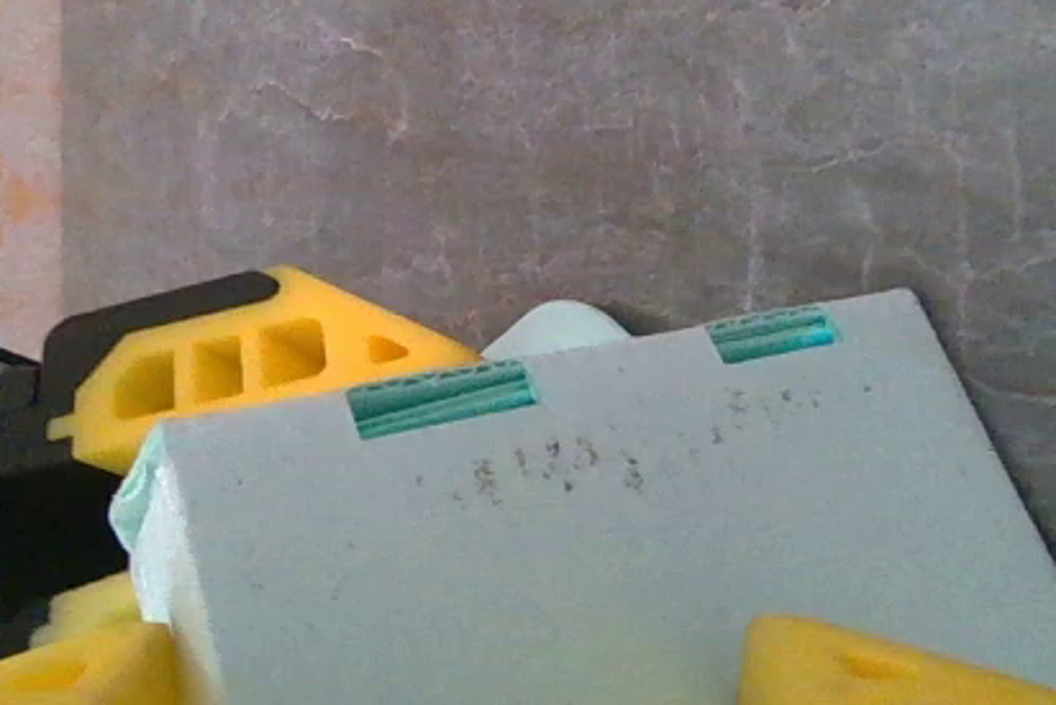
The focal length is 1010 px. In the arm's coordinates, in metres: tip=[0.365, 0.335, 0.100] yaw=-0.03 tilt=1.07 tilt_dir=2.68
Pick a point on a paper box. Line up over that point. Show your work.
Paper box: at (575, 549)
Spot straight below the gripper: (457, 663)
Gap right in the picture ≈ 0.004 m
Gap up in the picture ≈ 0.009 m
Picture right, in the arm's axes = (cos(yaw), sin(yaw)) = (cos(-0.03), sin(-0.03)) = (1.000, -0.030)
Picture up, in the arm's axes = (-sin(yaw), cos(yaw)) = (0.030, 1.000)
Move = gap right × picture right + gap up × picture up = 0.004 × (1.000, -0.030) + 0.009 × (0.030, 1.000) = (0.004, 0.009) m
Goal = tip + move = (0.365, 0.335) + (0.004, 0.009) = (0.369, 0.344) m
Distance to move = √(0.004² + 0.009²) = 0.010 m
Already lined up (within 0.02 m)? 0.010 < 0.02, so yes
